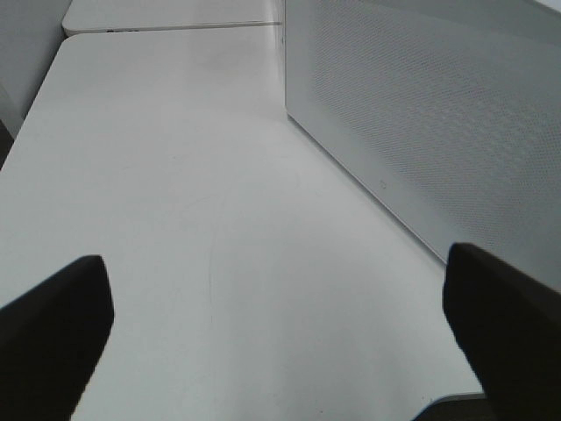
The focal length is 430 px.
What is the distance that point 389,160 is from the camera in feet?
1.337

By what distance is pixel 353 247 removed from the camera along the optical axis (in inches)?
16.89

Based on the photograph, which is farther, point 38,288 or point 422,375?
point 422,375

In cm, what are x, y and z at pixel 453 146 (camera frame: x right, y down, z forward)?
(13.3, -3.4, 33.1)

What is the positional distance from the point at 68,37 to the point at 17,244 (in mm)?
411

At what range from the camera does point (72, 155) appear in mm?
521

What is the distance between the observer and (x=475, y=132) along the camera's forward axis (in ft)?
1.009

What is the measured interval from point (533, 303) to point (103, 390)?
0.350 m

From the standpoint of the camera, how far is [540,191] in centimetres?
28.4

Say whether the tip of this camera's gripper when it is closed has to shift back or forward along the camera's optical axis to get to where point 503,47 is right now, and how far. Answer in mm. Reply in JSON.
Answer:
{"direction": "forward", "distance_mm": 142}

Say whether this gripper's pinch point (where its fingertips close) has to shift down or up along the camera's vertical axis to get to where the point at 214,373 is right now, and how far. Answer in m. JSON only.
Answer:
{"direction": "down", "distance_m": 0.116}

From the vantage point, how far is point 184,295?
400mm

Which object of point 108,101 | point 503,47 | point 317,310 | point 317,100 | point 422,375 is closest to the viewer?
point 503,47

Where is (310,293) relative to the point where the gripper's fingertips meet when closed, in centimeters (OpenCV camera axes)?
(2.9, 6.2, 27.7)

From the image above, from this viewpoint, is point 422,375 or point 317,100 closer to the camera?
point 422,375

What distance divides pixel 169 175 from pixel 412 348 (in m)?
0.309

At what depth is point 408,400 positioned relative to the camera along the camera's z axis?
0.339 m

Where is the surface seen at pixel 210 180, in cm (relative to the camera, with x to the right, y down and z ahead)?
(-7.7, -1.3, 49.1)

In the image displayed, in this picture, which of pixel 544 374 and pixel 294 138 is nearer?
pixel 544 374

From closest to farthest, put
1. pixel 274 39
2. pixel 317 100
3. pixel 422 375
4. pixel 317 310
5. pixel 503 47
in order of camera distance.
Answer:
pixel 503 47, pixel 422 375, pixel 317 310, pixel 317 100, pixel 274 39

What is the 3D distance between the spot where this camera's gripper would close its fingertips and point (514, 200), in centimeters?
24.8

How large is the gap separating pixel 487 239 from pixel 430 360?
0.109 meters

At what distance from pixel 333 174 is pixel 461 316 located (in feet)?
1.249

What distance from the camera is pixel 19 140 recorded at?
54.0 cm

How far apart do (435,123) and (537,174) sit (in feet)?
0.274

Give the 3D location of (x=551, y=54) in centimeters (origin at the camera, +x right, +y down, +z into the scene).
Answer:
(15.0, -7.5, 24.0)

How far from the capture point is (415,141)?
364 millimetres
